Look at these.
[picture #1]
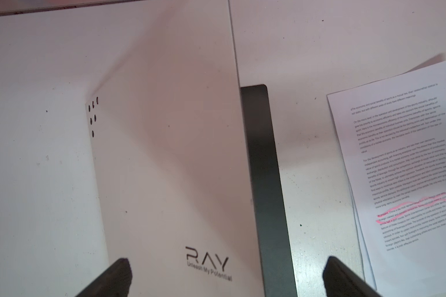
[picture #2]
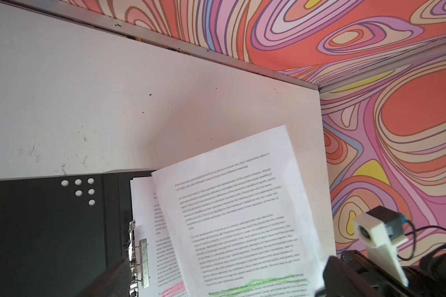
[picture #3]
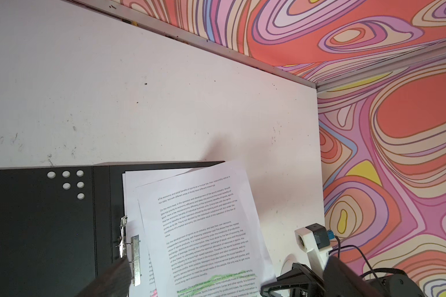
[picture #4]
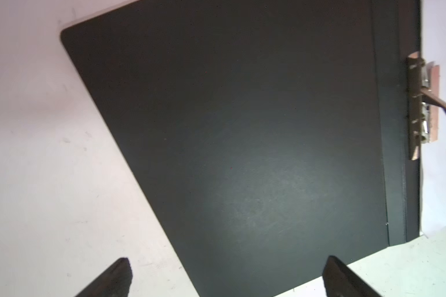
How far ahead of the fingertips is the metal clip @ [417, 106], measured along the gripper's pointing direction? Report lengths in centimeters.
12.5
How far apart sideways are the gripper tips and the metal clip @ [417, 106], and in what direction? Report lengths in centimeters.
19.0 to the right
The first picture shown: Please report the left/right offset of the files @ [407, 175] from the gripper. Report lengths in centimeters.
29.6 to the right
